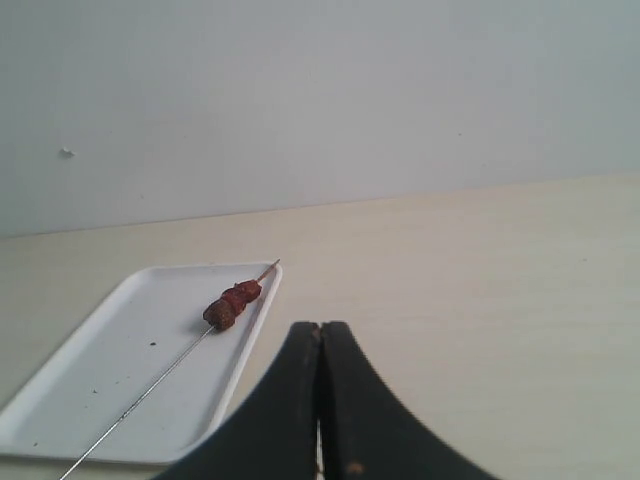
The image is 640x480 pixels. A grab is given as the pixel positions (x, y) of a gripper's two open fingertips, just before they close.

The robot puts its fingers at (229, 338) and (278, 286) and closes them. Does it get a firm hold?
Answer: No

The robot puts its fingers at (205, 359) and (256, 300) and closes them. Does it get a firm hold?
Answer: No

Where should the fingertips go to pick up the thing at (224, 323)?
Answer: [[209, 301], [264, 308]]

